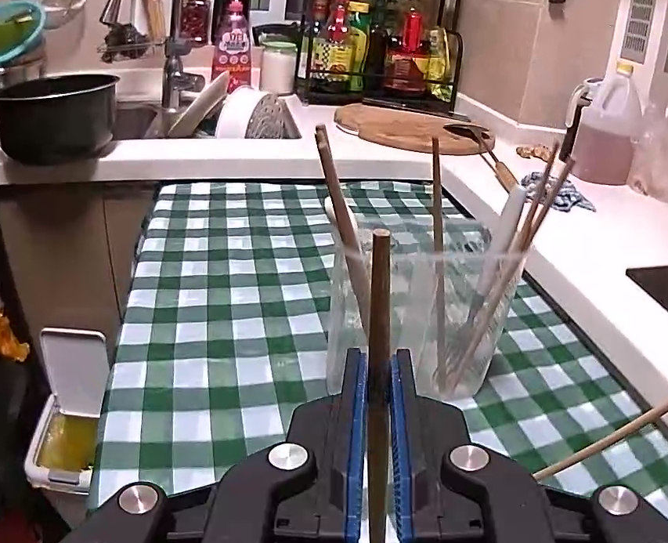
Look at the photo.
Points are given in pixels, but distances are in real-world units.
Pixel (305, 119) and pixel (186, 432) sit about 81.0 cm from each other.
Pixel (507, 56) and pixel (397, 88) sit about 30.7 cm from each other.
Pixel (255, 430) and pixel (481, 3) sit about 112.0 cm from each other.
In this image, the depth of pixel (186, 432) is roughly 35.8 cm.
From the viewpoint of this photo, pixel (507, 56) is 96.1 cm away.
